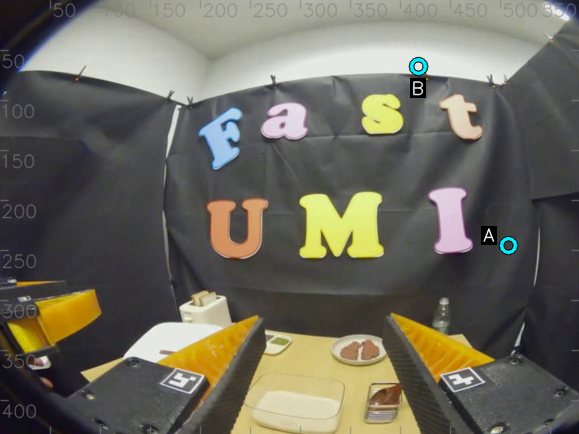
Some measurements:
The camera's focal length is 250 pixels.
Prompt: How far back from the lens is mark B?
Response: ~1.011 m

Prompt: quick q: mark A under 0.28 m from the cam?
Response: nope

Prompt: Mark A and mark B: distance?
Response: ~1.237 m

